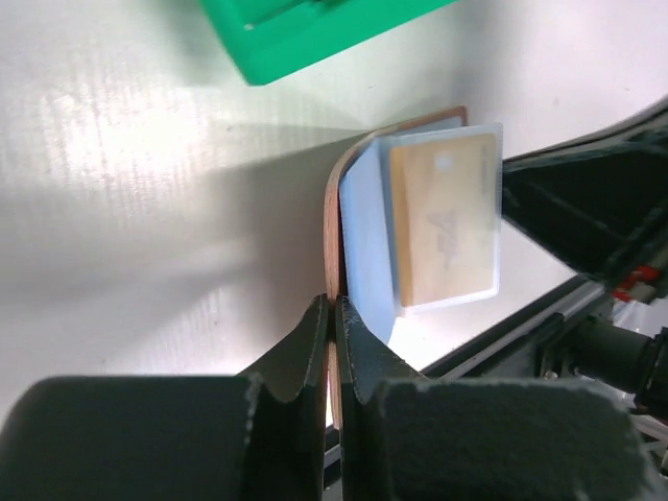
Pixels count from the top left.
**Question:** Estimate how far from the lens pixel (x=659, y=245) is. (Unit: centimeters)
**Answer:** 17.0

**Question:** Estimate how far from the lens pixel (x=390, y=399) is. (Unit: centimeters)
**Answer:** 3.1

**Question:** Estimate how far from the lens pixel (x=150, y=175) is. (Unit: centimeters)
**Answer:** 13.4

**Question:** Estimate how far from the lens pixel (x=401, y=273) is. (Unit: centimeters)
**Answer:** 19.3

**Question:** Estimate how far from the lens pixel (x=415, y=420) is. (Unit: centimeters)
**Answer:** 3.0

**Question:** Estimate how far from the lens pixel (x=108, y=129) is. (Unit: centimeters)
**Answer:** 12.3

